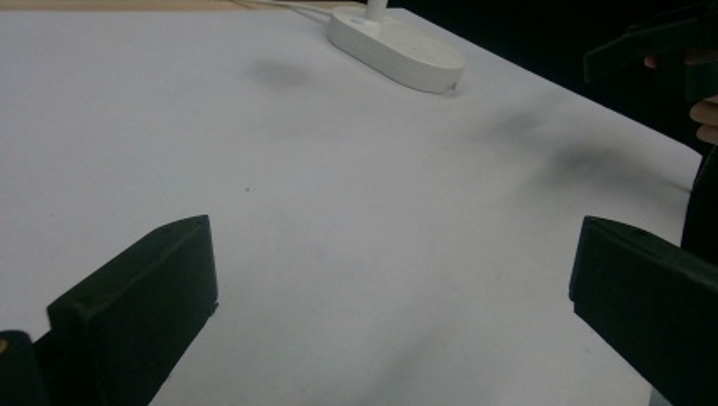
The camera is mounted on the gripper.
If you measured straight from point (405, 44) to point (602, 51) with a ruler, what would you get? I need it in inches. about 7.3 in
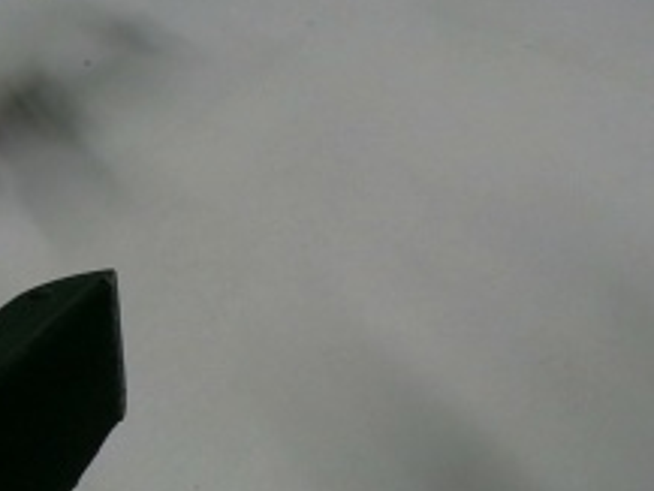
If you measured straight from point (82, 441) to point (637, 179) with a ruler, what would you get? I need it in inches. about 7.5 in
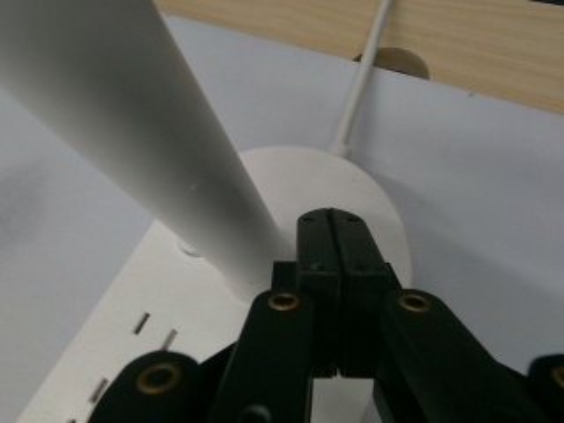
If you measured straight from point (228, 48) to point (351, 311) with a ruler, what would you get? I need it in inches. about 7.9 in
